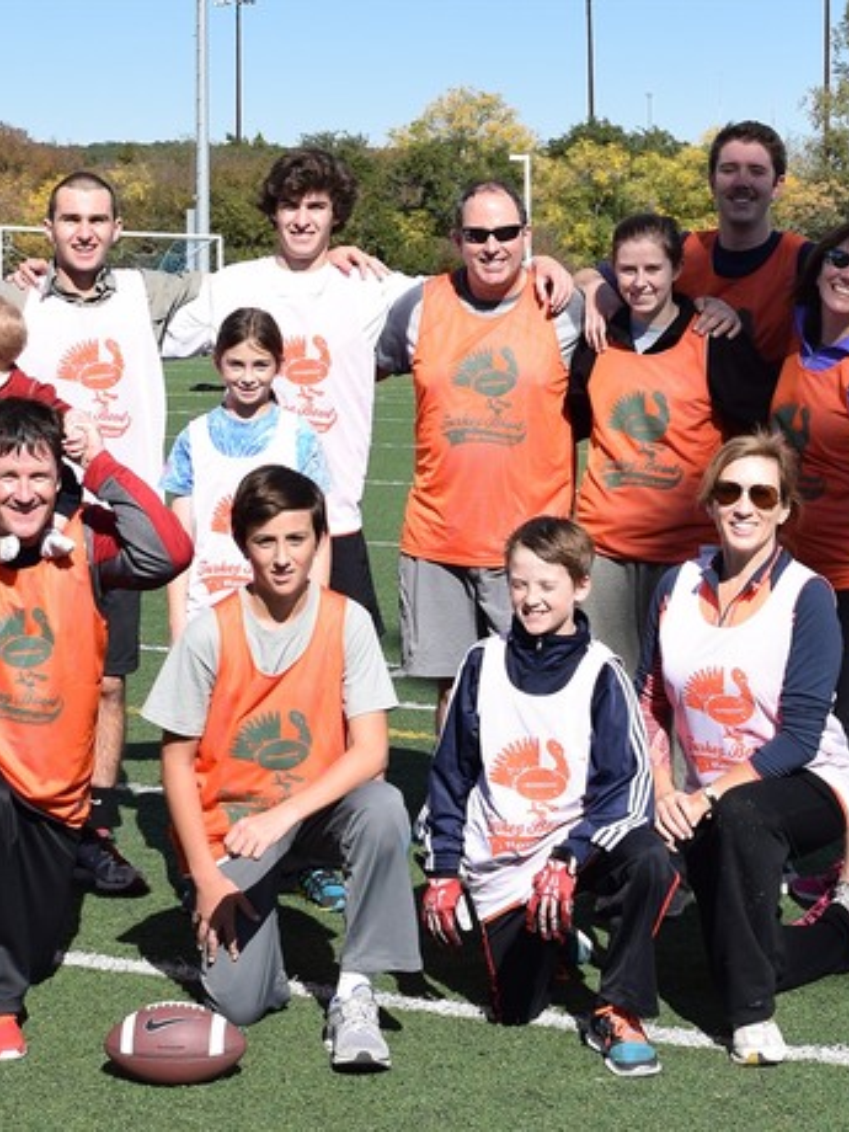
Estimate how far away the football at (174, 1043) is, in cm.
441.0
